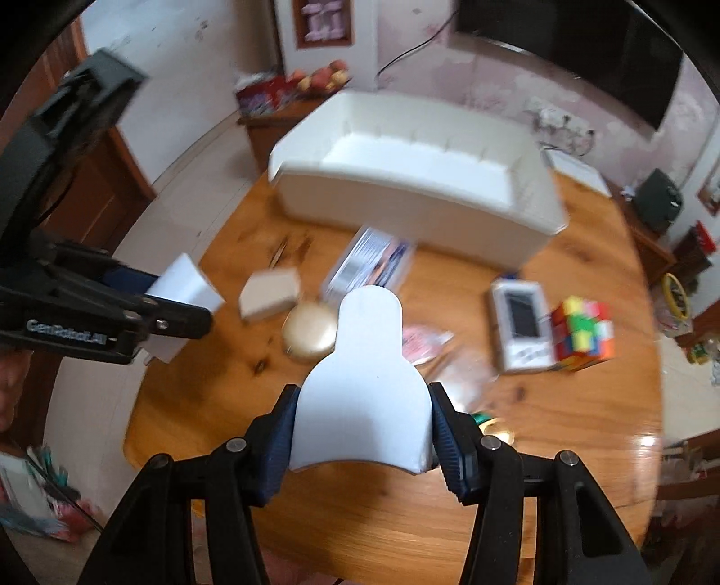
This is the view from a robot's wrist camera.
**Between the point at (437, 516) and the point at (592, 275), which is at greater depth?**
point at (592, 275)

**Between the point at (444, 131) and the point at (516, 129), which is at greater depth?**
point at (444, 131)

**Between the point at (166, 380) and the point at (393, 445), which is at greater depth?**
point at (166, 380)

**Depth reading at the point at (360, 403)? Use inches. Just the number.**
3.4

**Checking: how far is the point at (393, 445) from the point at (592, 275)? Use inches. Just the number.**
14.7

